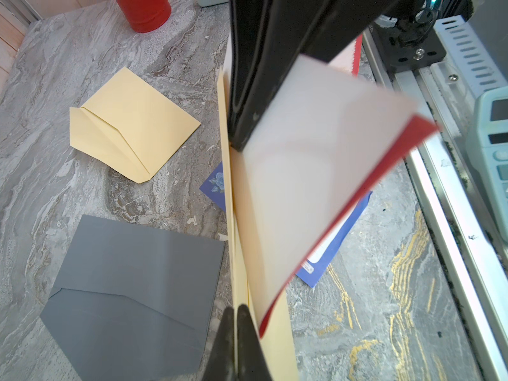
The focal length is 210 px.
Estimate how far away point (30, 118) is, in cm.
40.2
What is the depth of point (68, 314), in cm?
26.3
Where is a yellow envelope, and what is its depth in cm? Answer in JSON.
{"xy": [131, 127], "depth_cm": 34.4}
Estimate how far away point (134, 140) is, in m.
0.334
